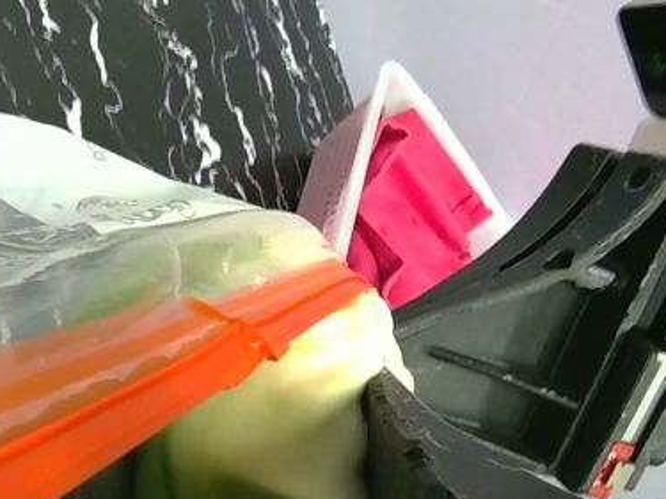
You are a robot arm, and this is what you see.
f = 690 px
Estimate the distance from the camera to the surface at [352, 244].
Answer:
55.3 centimetres.
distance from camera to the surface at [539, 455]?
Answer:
22.1 centimetres.
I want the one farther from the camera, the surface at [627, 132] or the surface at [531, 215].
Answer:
The surface at [627, 132].
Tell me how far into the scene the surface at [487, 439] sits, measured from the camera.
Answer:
22.1 centimetres.
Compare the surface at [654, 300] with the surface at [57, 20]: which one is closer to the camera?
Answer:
The surface at [654, 300].
